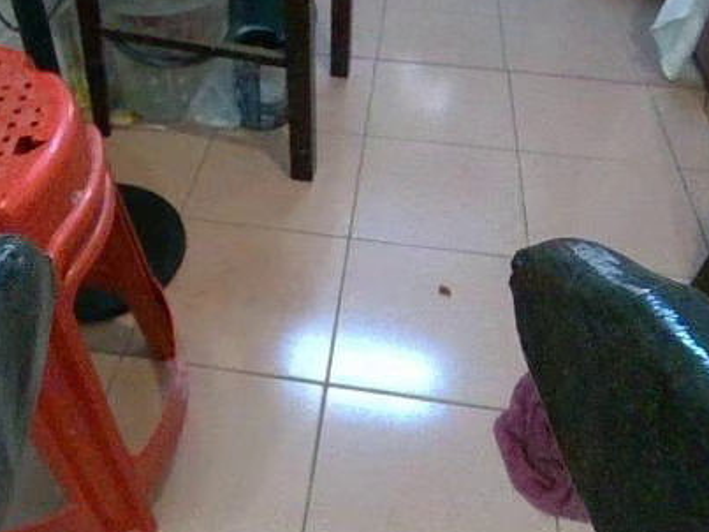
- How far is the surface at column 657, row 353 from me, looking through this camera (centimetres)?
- 7.4 centimetres
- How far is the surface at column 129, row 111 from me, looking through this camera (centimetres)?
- 124.3 centimetres
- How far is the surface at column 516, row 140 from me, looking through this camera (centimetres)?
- 130.3 centimetres
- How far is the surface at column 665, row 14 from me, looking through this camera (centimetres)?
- 139.0 centimetres
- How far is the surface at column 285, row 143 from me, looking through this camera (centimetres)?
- 126.3 centimetres
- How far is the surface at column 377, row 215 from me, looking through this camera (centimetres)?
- 114.8 centimetres
